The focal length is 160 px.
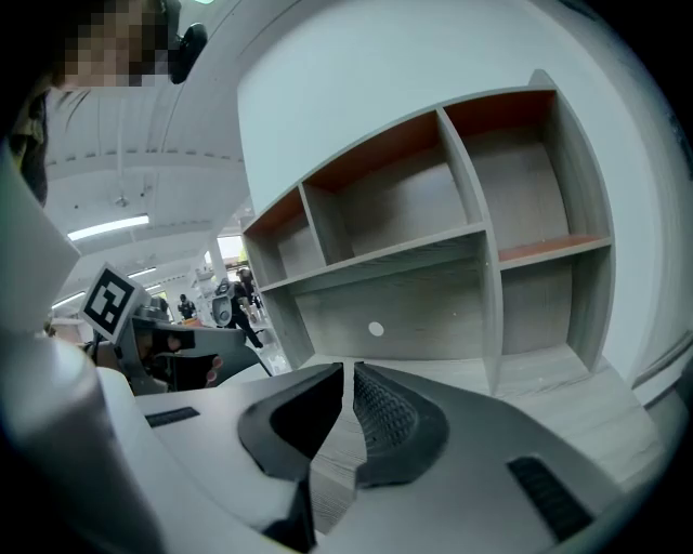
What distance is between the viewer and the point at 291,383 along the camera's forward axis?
0.074 meters

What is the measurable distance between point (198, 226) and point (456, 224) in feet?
13.749

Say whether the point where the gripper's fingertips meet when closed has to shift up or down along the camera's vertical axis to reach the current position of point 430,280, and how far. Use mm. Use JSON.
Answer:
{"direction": "up", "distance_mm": 51}

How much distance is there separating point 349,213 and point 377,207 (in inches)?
3.26

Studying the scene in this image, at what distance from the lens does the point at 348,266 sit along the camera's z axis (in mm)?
334

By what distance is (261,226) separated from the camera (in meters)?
0.500

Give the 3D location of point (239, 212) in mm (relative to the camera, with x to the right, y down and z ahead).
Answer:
(-2164, -1371, 2816)

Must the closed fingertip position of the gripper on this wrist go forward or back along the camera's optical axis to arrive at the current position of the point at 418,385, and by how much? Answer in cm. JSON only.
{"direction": "back", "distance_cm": 3.3}

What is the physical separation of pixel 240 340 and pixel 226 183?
9.839 ft

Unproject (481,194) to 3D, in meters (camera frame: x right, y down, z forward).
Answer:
(0.199, -0.127, 0.183)

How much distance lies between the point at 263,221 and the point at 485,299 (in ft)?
2.060

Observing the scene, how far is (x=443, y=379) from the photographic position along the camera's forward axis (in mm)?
330

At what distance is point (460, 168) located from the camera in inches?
8.54

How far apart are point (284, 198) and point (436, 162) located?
1.247 feet

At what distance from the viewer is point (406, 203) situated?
35.4cm

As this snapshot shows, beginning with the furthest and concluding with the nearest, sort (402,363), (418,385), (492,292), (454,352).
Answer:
(402,363), (454,352), (492,292), (418,385)

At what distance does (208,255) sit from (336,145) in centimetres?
430.4

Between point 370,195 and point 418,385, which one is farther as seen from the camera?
point 370,195

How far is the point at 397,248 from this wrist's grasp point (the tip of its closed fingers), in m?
0.215

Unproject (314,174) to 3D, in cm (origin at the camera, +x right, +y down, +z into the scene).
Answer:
(-7.1, -23.3, 32.0)

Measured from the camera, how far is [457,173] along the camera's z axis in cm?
24.6

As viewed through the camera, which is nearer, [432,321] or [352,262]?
[352,262]

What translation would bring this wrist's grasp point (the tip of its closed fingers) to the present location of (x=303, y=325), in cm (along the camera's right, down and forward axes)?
(-16.8, 13.1, 53.3)

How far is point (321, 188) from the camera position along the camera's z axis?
0.382 meters

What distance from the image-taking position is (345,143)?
14.52 inches

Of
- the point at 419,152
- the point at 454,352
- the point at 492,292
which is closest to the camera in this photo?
the point at 492,292
